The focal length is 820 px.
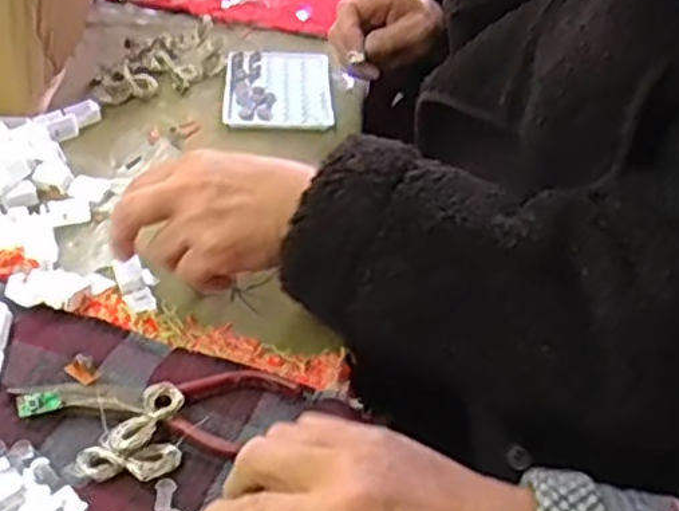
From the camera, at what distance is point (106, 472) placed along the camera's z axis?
0.399 metres

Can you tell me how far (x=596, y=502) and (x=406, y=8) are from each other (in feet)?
1.485

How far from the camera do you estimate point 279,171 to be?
49.1cm

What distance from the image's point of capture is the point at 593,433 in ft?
1.439

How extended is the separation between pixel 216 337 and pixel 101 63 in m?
0.375

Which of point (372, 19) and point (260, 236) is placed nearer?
point (260, 236)

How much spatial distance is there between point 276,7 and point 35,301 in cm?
49.1

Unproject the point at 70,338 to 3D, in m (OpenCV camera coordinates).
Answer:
(-0.155, 0.048, 0.469)

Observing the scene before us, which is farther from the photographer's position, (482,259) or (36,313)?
(36,313)

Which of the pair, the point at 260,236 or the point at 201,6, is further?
the point at 201,6

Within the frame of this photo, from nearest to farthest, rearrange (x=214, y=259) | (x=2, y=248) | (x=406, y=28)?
(x=214, y=259), (x=2, y=248), (x=406, y=28)

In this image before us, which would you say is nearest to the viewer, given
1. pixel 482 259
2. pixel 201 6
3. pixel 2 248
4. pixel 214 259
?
pixel 482 259

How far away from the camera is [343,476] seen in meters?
0.334

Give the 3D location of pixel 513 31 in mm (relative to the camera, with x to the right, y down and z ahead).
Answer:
(122, -157, 581)

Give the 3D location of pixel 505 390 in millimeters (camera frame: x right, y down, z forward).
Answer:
(90, 73, 446)

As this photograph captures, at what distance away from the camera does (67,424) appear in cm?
42.4

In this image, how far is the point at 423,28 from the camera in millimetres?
675

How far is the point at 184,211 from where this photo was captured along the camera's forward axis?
47.4 centimetres

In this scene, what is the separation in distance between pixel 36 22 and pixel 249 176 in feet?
0.867

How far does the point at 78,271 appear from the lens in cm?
54.0

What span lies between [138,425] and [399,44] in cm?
39.3

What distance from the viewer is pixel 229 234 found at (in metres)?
0.469

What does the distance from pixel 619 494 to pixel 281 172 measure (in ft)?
0.837
